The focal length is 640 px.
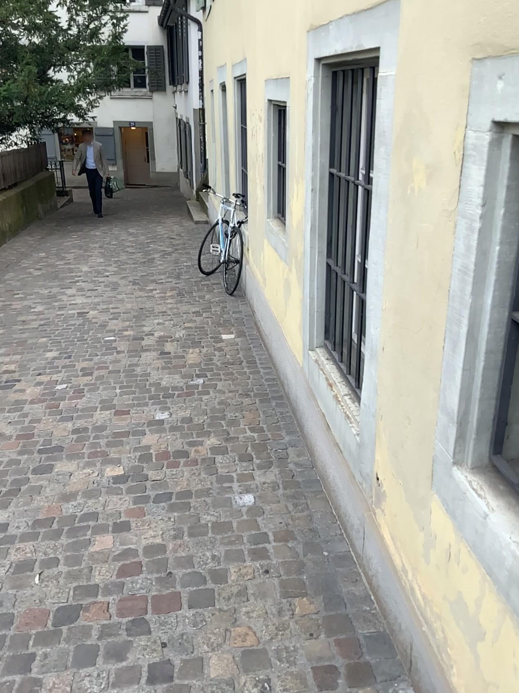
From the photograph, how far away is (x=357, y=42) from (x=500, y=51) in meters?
1.01

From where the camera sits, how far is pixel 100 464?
127 inches

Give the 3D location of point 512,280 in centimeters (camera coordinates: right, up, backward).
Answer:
(53, 14, -135)

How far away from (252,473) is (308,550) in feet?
2.13

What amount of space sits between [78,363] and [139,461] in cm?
168

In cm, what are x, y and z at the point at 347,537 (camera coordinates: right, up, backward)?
(35, -75, -253)

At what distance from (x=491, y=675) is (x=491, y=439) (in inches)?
20.2

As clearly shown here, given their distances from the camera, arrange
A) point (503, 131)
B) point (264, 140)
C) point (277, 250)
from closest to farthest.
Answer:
point (503, 131) → point (277, 250) → point (264, 140)

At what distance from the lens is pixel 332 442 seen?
282 centimetres

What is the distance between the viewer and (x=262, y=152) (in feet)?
15.8

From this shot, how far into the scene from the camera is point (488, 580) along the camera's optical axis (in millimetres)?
1377

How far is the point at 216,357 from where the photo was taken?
4708 millimetres

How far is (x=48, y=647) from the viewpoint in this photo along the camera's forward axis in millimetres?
2045

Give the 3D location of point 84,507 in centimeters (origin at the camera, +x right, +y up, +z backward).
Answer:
(-77, -70, -284)

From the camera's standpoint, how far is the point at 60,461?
327 centimetres

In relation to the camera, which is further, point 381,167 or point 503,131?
point 381,167

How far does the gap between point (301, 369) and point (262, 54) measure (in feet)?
8.18

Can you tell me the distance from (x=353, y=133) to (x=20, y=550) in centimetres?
205

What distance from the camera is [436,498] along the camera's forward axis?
163 cm

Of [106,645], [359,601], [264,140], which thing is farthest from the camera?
[264,140]

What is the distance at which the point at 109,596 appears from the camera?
7.46ft

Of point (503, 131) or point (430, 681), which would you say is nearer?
point (503, 131)

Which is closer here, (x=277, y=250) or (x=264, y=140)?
(x=277, y=250)
